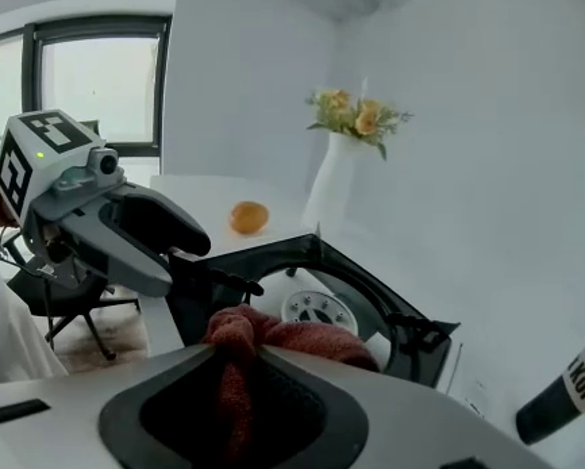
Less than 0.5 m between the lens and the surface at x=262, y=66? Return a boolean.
false

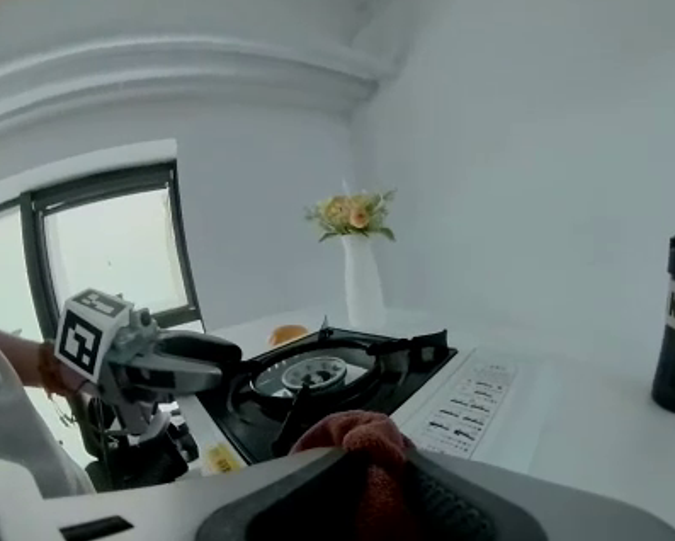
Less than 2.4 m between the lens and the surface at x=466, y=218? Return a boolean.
true

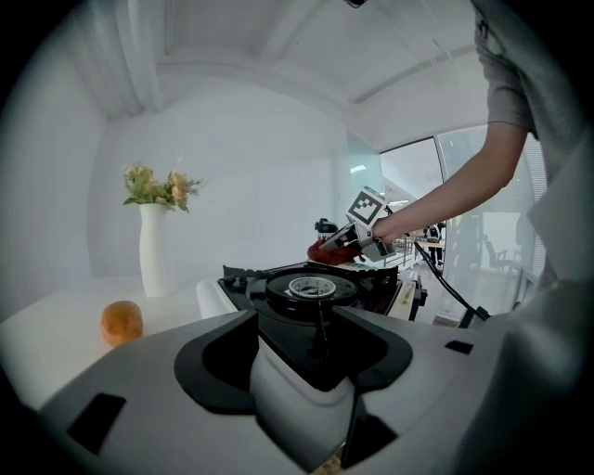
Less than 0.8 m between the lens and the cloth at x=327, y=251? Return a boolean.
true

